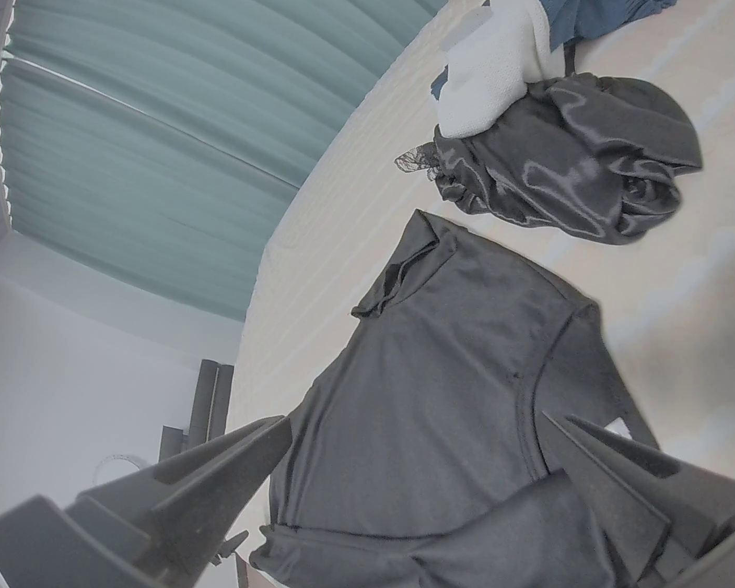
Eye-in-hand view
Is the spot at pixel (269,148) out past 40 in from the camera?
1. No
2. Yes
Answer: 2.
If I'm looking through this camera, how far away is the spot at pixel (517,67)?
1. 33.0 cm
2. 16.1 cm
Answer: 2.
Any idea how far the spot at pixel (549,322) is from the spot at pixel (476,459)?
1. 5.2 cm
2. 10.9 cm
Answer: 2.
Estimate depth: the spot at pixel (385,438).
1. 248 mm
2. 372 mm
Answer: 1.
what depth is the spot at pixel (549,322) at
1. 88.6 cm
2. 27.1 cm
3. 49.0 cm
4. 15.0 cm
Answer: 4.
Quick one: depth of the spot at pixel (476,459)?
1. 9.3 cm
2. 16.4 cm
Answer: 2.
